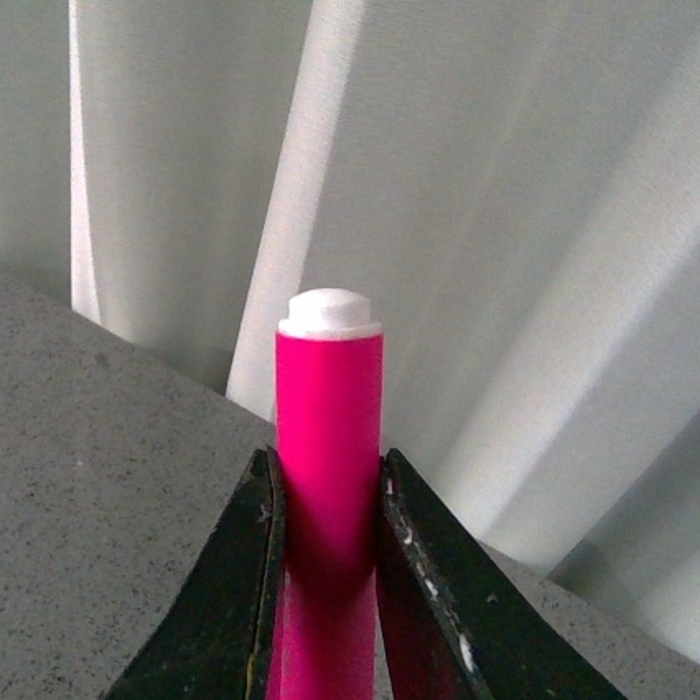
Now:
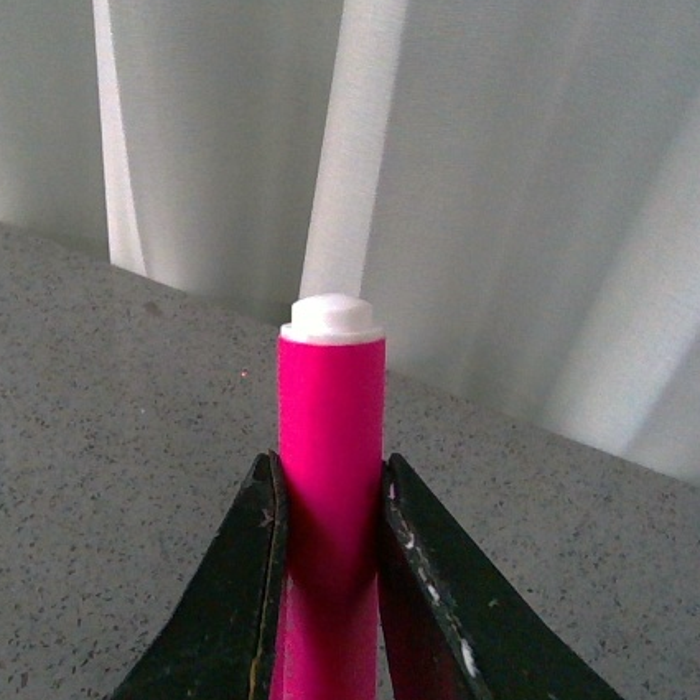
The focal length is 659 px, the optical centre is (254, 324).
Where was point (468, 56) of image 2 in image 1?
[375, 213]
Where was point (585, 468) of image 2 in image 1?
hidden
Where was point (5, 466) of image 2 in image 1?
out of view
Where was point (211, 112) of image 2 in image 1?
[166, 202]
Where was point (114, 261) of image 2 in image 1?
[75, 307]
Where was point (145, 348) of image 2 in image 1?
[90, 400]
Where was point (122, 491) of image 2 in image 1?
[53, 539]
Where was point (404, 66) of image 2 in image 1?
[318, 219]
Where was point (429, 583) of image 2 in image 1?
on the gripper
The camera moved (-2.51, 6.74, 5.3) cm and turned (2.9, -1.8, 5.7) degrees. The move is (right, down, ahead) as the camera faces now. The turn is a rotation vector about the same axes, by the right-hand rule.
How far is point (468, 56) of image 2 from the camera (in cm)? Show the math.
In image 1: (375, 213)
Lens distortion: small
With the camera's turn undone = (375, 213) rotated by (-2.9, 1.8, -5.7) degrees = (386, 234)
Disparity in y = 234 - 56 = 178 px
Pixels from centre = 234 - 324 = -90 px
Depth = (focal length * move down - pixels from centre * move ahead) / disparity = (659 * 6.74 - (-90) * 5.3) / 178 = (4441.66 - (-477)) / 178 = 4918.66 / 178 = 27.6 cm
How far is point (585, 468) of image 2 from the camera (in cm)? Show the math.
In image 1: hidden, so can't triangulate
Estimated depth: about 31.7 cm
